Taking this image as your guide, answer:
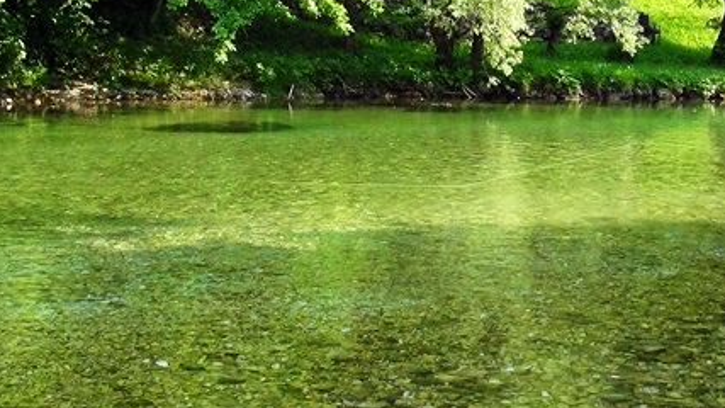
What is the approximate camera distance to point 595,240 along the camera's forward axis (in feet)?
37.1

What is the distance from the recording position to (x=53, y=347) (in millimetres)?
7813

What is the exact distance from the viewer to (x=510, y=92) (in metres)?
33.1

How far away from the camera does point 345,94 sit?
3328 centimetres

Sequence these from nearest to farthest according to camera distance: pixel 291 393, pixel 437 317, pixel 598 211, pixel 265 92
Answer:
pixel 291 393 → pixel 437 317 → pixel 598 211 → pixel 265 92

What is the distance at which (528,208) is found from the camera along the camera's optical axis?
44.0ft

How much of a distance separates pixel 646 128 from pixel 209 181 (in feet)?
41.4

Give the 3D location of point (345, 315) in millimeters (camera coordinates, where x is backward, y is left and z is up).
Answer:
(-8460, 111, -839)

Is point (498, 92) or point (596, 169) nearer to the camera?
point (596, 169)

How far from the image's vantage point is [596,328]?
7.88 m

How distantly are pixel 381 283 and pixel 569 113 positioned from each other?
20.9 metres

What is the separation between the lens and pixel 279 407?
6438 millimetres

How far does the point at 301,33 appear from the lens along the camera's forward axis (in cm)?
3749

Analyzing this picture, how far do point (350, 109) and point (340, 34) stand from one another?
8.51 m

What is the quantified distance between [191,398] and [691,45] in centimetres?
3813

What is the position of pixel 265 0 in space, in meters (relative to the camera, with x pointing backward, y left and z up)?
(-27.69, 2.37, 5.09)

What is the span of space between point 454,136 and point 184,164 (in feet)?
21.1

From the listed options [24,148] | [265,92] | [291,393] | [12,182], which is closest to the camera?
[291,393]

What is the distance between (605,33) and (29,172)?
90.2 ft

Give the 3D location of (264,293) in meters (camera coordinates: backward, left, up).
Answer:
(-9.22, 0.78, -0.72)

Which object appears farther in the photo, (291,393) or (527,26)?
(527,26)

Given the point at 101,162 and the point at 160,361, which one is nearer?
the point at 160,361

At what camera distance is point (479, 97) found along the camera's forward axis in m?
33.2
